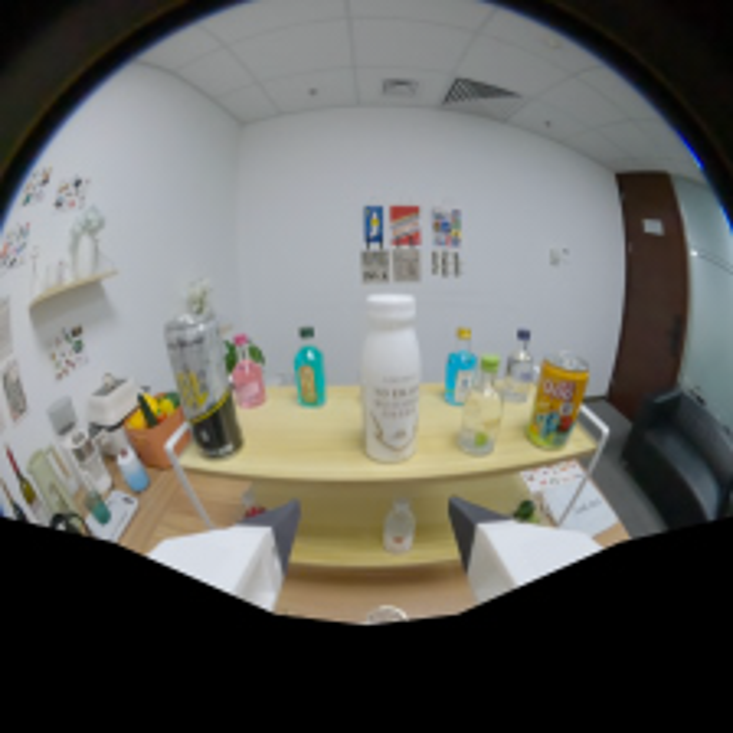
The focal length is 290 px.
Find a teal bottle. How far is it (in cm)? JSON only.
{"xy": [309, 368], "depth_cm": 34.2}
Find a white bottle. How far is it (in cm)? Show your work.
Location: (391, 377)
Opposite edges: (361, 377), (420, 377)
Span in pixels = 420 - 361 = 59 px
Real span ≈ 4.9 cm
Distance from the camera = focal length · real span / span in pixels = 290 · 4.9 / 59 = 24.1 cm
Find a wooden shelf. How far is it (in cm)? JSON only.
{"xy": [328, 463], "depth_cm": 26.2}
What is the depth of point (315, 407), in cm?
36.3
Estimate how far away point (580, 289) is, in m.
1.924
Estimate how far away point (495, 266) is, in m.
1.902
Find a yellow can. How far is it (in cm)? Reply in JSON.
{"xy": [561, 404], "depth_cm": 22.8}
